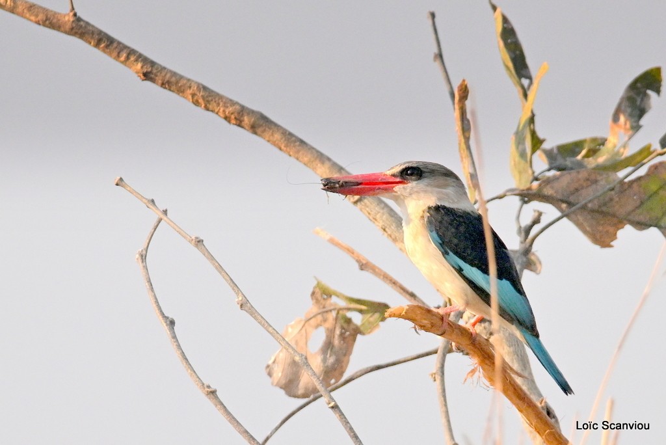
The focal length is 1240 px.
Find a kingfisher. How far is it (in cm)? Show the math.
Location: (451, 245)
Endpoints: (386, 171), (572, 393)
Apparent size = sqrt((572 - 386)**2 + (393 - 171)**2) = 290 px
Real size ~ 18.5 cm
Depth = focal length * real size / apparent size = 1240 * 18.5 / 290 = 79.1 cm
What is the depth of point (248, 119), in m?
0.838
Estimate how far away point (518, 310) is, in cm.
76.5
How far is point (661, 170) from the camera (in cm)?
79.0
